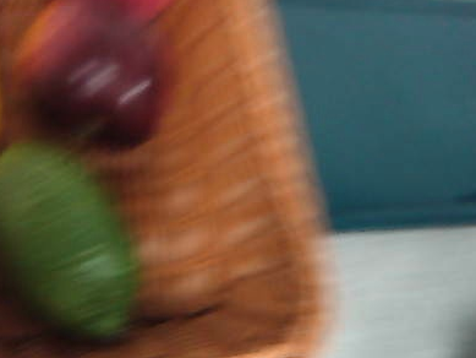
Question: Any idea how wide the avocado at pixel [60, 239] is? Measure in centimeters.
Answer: 5

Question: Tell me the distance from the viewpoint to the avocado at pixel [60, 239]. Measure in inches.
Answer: 9

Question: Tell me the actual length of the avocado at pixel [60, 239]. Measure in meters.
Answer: 0.09

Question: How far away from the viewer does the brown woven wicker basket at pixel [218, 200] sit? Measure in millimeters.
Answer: 277

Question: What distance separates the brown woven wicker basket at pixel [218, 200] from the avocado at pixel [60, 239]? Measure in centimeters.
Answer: 9

